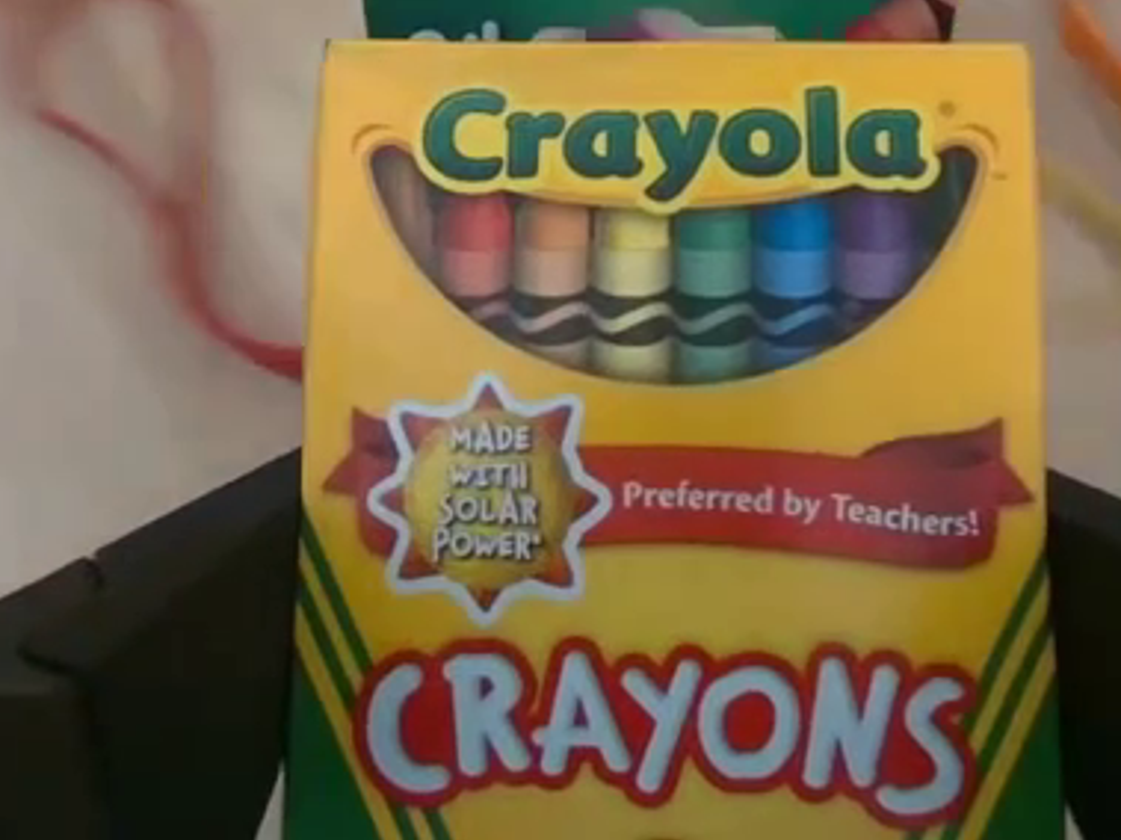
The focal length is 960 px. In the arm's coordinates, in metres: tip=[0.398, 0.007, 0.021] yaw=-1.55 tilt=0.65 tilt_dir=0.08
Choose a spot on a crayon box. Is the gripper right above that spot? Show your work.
Crayon box: pixel (675, 430)
Going straight down, the gripper lands at: (671, 481)
Offset right in the image ≈ -0.001 m
Offset up in the image ≈ 0.001 m
Image right, in the arm's axes = (cos(yaw), sin(yaw)) = (cos(-1.55), sin(-1.55)) = (0.021, -1.000)
Image up, in the arm's axes = (-sin(yaw), cos(yaw)) = (1.000, 0.021)
Move = offset right × image right + offset up × image up = -0.001 × (0.021, -1.000) + 0.001 × (1.000, 0.021) = (0.001, 0.001) m
New position = tip + move = (0.398, 0.007) + (0.001, 0.001) = (0.399, 0.008) m
Distance to move = √(0.001² + 0.001²) = 0.001 m
Lined up (within 0.02 m)? 0.001 < 0.02, so yes
